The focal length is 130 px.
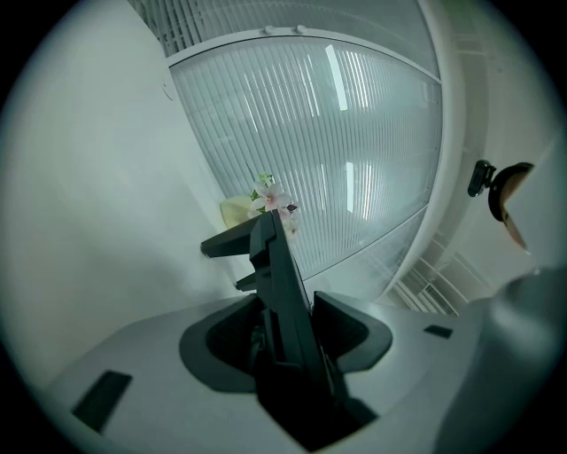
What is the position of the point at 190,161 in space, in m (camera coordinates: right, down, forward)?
(-0.170, -0.124, 0.206)

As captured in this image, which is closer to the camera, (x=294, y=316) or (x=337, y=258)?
(x=294, y=316)

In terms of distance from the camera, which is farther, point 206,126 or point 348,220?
point 348,220

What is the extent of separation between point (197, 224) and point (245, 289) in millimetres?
116

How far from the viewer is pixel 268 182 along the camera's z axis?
267 mm

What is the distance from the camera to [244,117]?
298 mm

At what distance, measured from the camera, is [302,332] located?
68 millimetres

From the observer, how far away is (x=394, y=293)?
2.040 m

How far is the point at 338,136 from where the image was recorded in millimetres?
402

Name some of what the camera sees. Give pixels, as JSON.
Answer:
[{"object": "telephone", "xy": [275, 267]}]

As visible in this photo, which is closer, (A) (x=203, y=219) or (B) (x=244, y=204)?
(A) (x=203, y=219)

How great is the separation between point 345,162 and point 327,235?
1.133 feet

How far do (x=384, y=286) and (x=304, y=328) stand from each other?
8.315 ft

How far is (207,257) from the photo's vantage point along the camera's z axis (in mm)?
148

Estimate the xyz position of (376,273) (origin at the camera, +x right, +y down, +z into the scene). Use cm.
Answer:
(99.2, 47.9, 121.4)

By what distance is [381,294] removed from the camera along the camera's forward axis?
2.097m

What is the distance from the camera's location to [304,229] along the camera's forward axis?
1.907 feet

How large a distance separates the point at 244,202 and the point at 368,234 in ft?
2.588
